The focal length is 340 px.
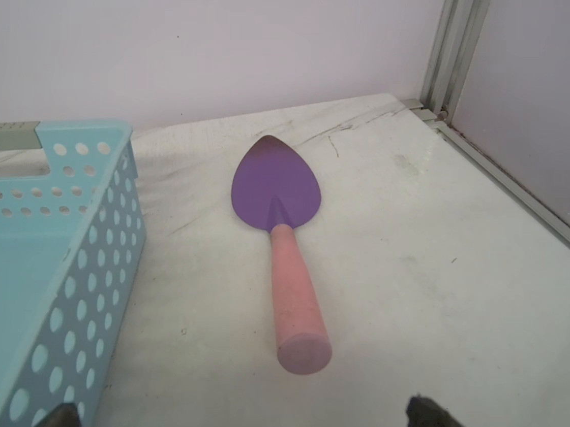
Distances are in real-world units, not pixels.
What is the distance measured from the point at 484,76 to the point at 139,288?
1.293 ft

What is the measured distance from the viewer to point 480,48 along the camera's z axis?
397 mm

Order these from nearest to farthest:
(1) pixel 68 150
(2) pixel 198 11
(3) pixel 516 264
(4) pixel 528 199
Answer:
(1) pixel 68 150 → (3) pixel 516 264 → (4) pixel 528 199 → (2) pixel 198 11

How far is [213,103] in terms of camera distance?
0.398m

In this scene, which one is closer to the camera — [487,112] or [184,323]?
[184,323]

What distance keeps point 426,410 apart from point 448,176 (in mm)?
259

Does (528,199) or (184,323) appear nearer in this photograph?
(184,323)

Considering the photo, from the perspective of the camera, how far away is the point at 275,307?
17.4 cm

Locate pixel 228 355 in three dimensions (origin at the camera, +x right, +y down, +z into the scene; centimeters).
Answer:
(-3.2, 7.2, 18.1)

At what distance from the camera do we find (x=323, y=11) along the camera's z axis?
1.233 feet

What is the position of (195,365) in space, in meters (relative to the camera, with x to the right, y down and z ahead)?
(-0.048, 0.075, 0.175)

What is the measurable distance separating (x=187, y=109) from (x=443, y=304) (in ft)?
1.050

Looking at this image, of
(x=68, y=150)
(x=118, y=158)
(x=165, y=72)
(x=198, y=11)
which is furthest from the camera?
(x=165, y=72)

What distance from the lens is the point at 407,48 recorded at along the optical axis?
426mm

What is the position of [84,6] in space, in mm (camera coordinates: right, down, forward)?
(-193, -185, 310)

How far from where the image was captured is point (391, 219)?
0.272 m

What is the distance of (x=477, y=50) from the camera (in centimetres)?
39.9

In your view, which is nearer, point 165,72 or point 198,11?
point 198,11

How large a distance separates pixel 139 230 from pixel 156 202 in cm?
6.1

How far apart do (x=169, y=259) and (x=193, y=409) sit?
0.099 metres

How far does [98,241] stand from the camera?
5.87 inches

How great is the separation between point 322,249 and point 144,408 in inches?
5.69

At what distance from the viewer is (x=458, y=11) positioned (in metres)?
0.397
